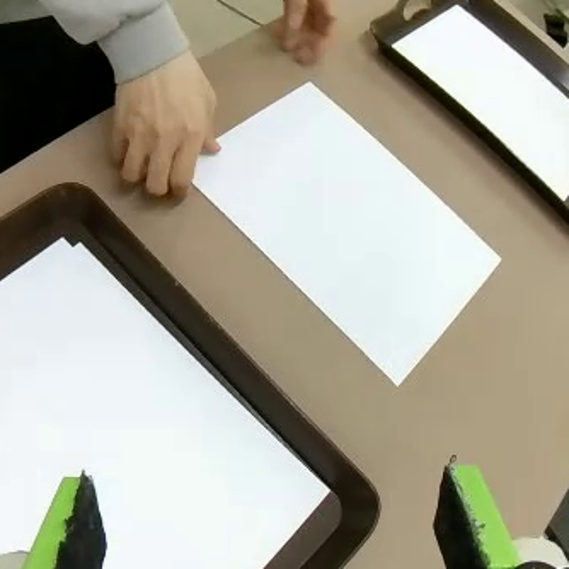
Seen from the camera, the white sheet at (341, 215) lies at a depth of 60.8cm.
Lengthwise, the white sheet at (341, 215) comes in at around 29.5cm.
